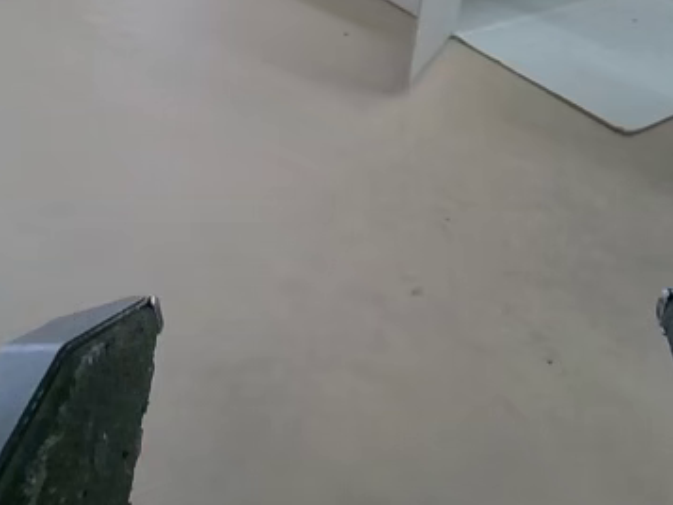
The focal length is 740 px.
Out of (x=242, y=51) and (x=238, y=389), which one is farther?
(x=242, y=51)

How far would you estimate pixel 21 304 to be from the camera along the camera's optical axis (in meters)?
0.16

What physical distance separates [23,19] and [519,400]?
216mm

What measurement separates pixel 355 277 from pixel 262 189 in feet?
0.14

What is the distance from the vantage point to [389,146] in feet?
0.74

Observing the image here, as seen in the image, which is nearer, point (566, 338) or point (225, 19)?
point (566, 338)

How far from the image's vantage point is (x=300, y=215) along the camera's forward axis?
194 mm

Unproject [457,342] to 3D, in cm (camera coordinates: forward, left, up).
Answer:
(16.4, -2.7, -2.0)

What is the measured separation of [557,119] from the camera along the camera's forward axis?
0.25 meters

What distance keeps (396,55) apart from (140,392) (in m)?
0.21

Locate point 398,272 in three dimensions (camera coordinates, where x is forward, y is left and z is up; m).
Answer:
(0.181, -0.015, -0.005)

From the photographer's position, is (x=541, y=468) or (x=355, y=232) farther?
(x=355, y=232)

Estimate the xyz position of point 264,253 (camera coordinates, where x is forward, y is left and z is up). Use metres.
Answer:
(0.181, 0.017, 0.000)

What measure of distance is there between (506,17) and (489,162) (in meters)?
0.11

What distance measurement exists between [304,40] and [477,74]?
65 mm

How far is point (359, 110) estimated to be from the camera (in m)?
0.24

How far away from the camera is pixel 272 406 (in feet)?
0.47

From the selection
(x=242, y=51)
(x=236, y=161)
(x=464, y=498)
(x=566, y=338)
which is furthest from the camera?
(x=242, y=51)

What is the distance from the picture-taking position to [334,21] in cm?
29.0

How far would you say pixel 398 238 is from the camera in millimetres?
192

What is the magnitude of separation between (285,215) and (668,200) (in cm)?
11.6

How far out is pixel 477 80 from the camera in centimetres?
26.6

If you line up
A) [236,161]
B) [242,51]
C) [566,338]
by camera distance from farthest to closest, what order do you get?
1. [242,51]
2. [236,161]
3. [566,338]
